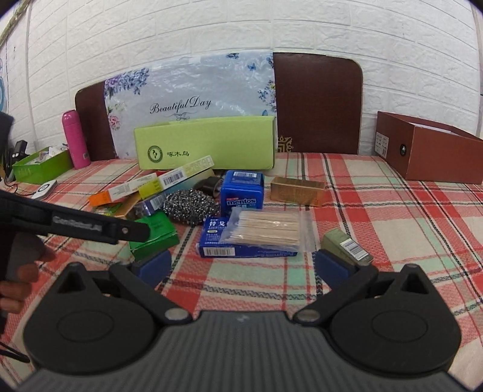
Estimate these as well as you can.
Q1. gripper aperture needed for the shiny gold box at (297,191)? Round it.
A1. 4cm

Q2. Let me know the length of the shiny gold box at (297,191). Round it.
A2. It's about 8cm long.

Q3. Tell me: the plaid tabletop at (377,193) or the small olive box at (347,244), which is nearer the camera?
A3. The small olive box is closest.

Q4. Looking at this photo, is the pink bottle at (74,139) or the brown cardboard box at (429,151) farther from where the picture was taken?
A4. The pink bottle.

